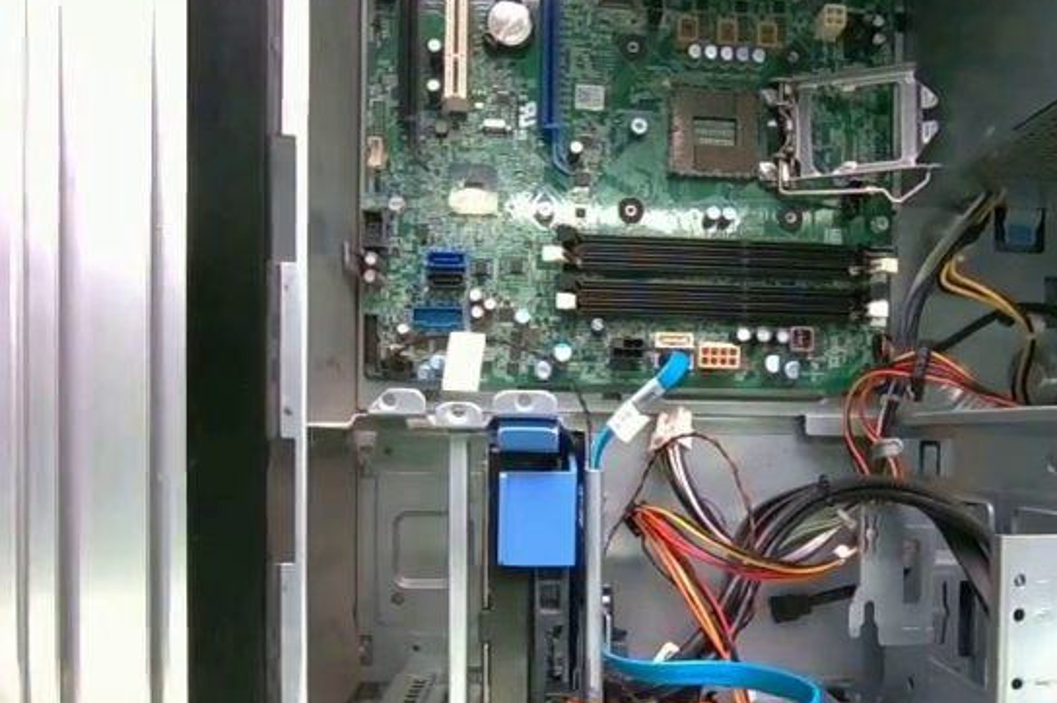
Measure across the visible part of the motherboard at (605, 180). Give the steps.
Physical size: about 22.3 cm
Edges: (365, 178), (852, 184)
Size in pixels = sqrt((852 - 365)^2 + (184 - 178)^2) = 487 px
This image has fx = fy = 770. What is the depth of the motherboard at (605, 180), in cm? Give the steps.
Depth = focal length * physical size / size in pixels = 770 * 22.3 / 487 = 35.3 cm
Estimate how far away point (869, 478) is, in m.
0.314
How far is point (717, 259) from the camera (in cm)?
35.0
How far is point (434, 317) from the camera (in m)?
0.341
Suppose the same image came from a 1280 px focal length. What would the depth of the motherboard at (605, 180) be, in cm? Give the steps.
Depth = focal length * physical size / size in pixels = 1280 * 22.3 / 487 = 58.6 cm
